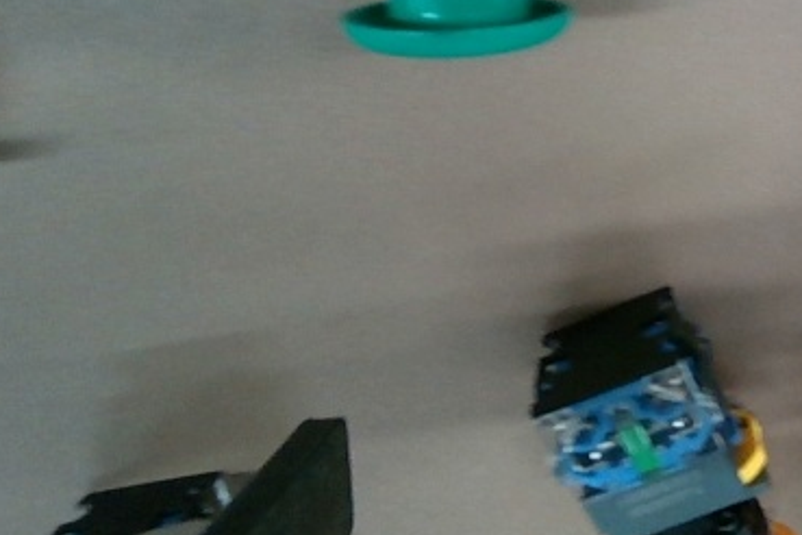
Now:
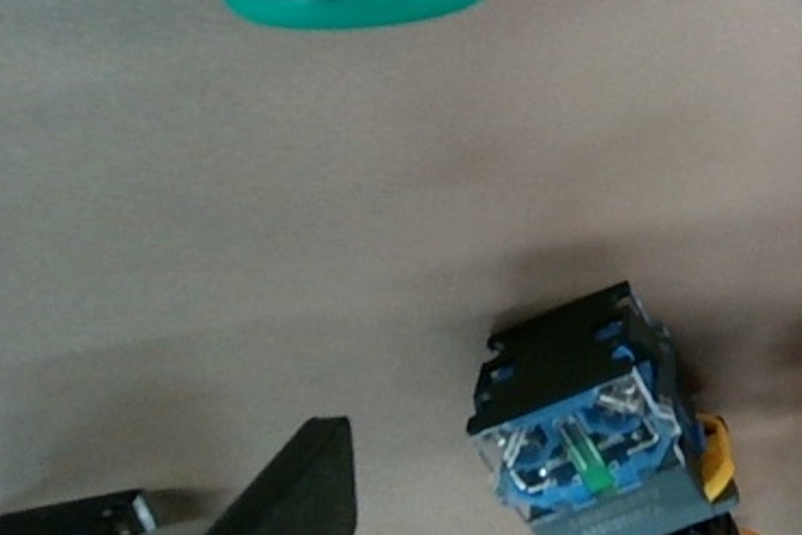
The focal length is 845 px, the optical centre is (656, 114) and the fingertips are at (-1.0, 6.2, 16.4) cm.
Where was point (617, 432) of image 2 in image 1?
[663, 418]
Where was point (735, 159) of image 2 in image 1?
[769, 176]
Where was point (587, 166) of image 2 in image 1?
[639, 179]
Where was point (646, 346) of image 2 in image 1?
[688, 344]
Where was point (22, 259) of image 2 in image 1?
[133, 257]
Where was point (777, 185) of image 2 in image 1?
out of view
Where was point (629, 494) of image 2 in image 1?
[672, 476]
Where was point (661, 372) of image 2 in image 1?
[702, 367]
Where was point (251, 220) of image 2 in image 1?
[338, 224]
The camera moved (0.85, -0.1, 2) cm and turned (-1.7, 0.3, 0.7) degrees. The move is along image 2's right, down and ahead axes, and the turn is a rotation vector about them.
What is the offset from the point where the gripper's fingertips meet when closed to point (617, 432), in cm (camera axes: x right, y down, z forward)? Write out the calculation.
Same point in image 1: (663, 418)
Lens distortion: small
Corrected for the turn = (663, 418) rotated by (1.7, -0.3, -0.7) degrees = (662, 390)
Parallax in x = 662 − 617 = 45 px
Pixels from centre = 662 − 656 = 6 px
Depth = (focal length × move right − pixels from centre × move ahead) / parallax = (845 × 0.85 − 6 × 2) / 45 = (718.25 − 12) / 45 = 706.25 / 45 = 15.7 cm
Right of the camera = (x − centre x) × depth / focal length = (617 − 656) × 15.7 / 845 = -0.7 cm
Down from the camera = (y − centre y) × depth / focal length = (432 − 114) × 15.7 / 845 = 5.9 cm
Offset = (right, down, depth) − fingertips = (-0.7, 5.9, 15.7) − (-1.0, 6.2, 16.4) = (0.3, -0.3, -0.7) cm
If I closed now, would that point be between the fingertips? yes
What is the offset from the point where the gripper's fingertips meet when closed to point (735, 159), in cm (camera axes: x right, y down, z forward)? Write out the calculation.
Same point in image 1: (769, 176)
Lens distortion: small
Corrected for the turn = (769, 176) rotated by (1.7, -0.3, -0.7) degrees = (765, 149)
Parallax in x = 765 − 735 = 30 px
Pixels from centre = 765 − 656 = 109 px
Depth = (focal length × move right − pixels from centre × move ahead) / parallax = (845 × 0.85 − 109 × 2) / 30 = (718.25 − 218) / 30 = 500.25 / 30 = 16.7 cm
Right of the camera = (x − centre x) × depth / focal length = (735 − 656) × 16.7 / 845 = 1.6 cm
Down from the camera = (y − centre y) × depth / focal length = (159 − 114) × 16.7 / 845 = 0.9 cm
Offset = (right, down, depth) − fingertips = (1.6, 0.9, 16.7) − (-1.0, 6.2, 16.4) = (2.6, -5.3, 0.3) cm
If I closed now, would that point be between the fingertips? no
